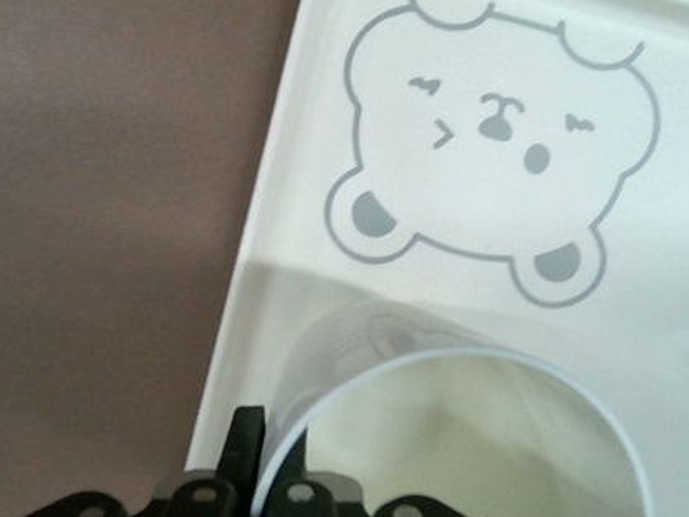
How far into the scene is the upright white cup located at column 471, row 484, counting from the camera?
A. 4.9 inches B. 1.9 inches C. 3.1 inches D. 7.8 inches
D. 7.8 inches

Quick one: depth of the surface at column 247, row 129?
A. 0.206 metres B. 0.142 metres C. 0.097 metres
A. 0.206 metres

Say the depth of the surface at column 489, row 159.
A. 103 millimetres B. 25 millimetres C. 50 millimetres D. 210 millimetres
D. 210 millimetres

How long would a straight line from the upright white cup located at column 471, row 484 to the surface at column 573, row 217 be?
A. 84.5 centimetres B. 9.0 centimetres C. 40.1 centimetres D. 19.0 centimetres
B. 9.0 centimetres

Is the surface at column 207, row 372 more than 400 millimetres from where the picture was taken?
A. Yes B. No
B. No

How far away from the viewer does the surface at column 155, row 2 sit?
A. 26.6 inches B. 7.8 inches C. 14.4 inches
B. 7.8 inches

